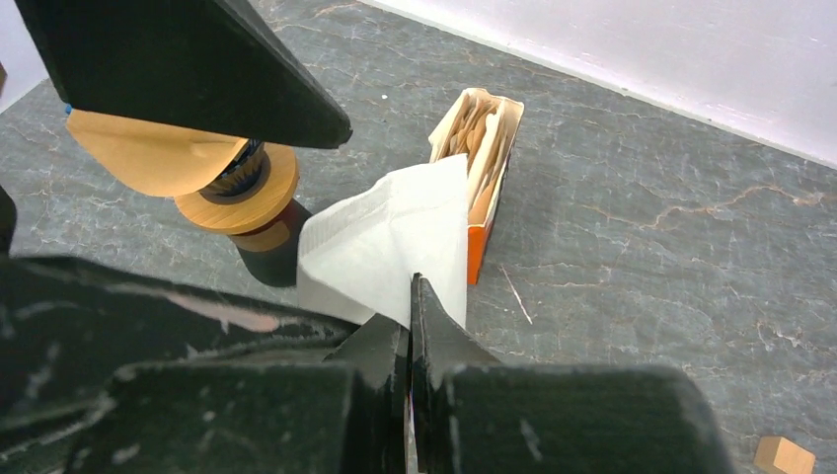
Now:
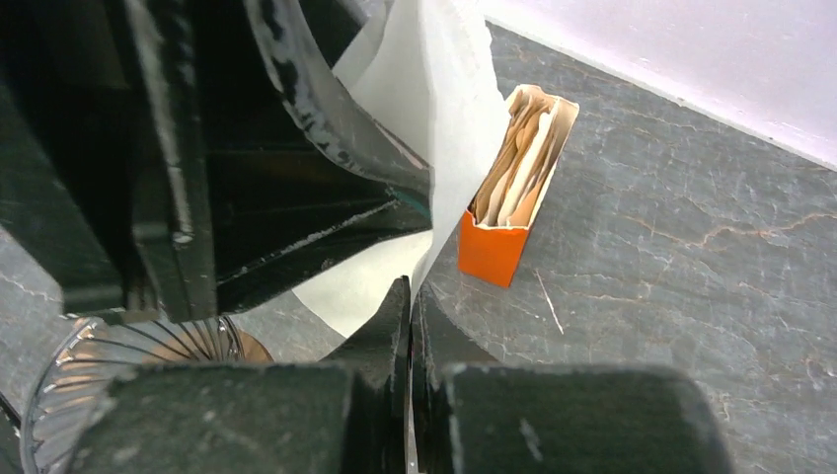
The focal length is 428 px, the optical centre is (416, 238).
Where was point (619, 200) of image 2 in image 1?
[574, 191]
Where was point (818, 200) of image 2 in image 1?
[756, 174]
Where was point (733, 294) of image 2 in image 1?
[687, 270]
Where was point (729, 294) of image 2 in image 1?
[684, 270]
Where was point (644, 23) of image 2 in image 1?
[582, 20]
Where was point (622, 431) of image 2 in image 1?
on the gripper
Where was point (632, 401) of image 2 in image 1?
on the gripper
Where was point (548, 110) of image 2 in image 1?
[495, 110]
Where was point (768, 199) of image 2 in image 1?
[711, 177]
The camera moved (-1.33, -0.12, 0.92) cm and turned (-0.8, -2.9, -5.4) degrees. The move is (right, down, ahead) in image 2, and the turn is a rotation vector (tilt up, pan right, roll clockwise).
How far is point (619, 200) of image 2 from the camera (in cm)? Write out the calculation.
In image 1: (574, 191)
Lens distortion: small
With the camera's turn undone = (574, 191) rotated by (0.8, 2.9, 5.4) degrees = (603, 200)
Disparity in x = 603 − 619 = -16 px
Pixels from centre = 603 − 416 = 187 px
Depth = (focal length × move right − pixels from centre × move ahead) / disparity = (428 × (-1.33) − 187 × 0.92) / (-16) = (-569.24 − 172.04) / (-16) = -741.28 / (-16) = 46.3 cm
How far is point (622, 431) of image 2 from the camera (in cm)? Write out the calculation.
In image 1: it moves with the camera, so can't triangulate
Depth ≈ 3.1 cm
